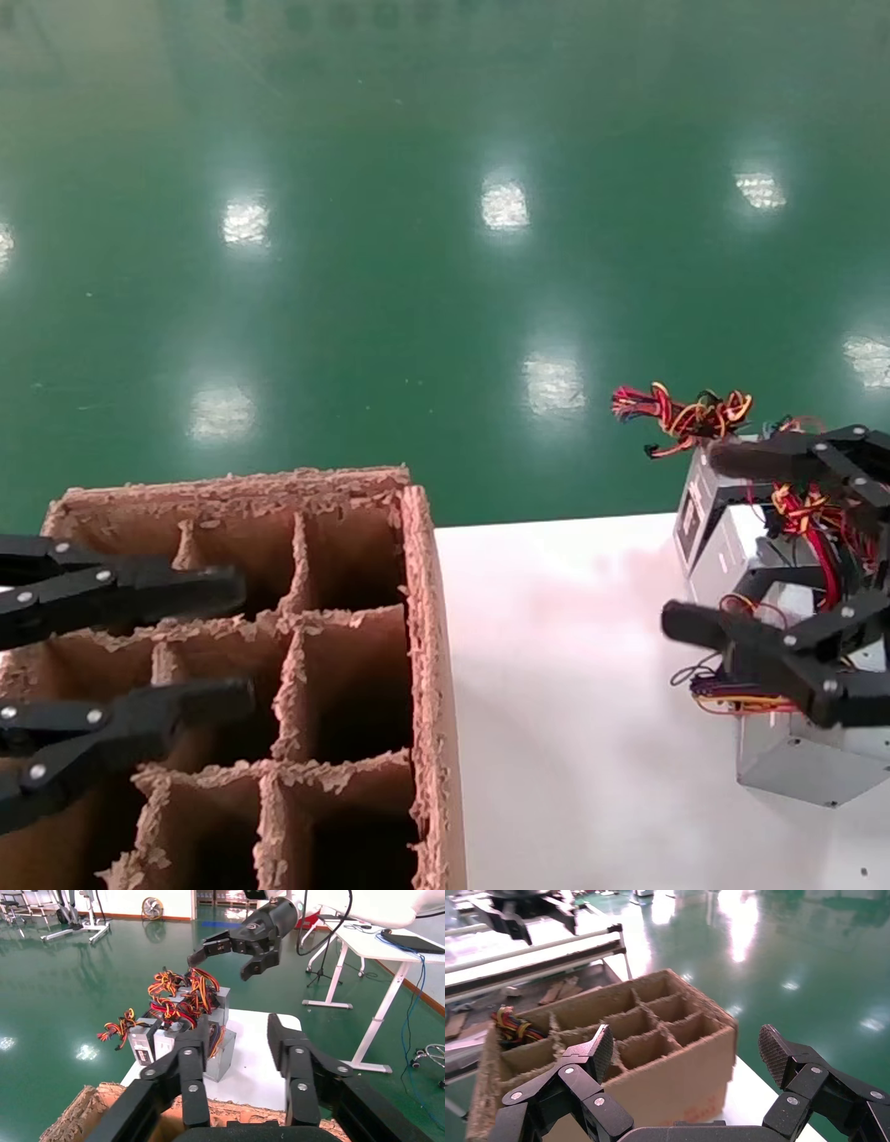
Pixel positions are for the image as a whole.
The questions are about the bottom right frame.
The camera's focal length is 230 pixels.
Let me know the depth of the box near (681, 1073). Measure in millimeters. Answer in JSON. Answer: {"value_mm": 378}
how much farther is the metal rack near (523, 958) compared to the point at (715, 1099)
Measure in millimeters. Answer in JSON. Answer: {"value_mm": 562}
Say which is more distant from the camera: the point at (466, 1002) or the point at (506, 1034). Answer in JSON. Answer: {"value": "point at (466, 1002)"}
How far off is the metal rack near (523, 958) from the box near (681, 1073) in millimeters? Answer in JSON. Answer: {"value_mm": 1032}
